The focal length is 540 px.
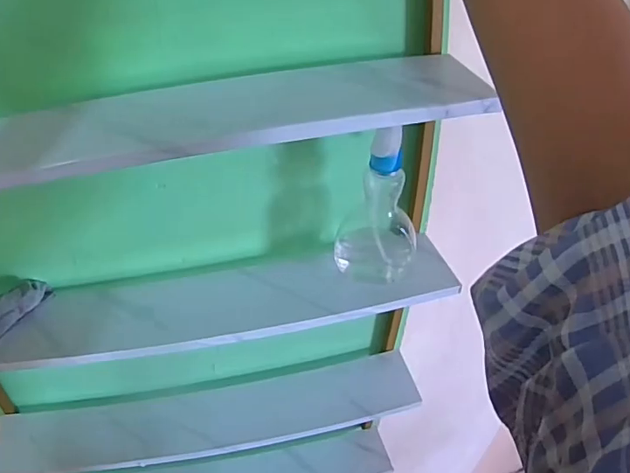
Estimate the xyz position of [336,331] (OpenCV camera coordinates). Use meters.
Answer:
(0.036, 0.143, 0.812)

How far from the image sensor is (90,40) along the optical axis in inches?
16.90

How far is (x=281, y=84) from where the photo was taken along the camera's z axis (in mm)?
487

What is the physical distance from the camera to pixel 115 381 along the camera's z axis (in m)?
0.730

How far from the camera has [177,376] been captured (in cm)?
75.5

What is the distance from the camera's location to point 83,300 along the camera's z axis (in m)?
0.572

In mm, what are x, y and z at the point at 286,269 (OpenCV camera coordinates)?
(-33, 38, 635)

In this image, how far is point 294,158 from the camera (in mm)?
592

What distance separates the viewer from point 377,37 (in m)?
0.529

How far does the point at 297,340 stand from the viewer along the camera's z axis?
799 millimetres

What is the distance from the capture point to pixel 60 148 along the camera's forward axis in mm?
392
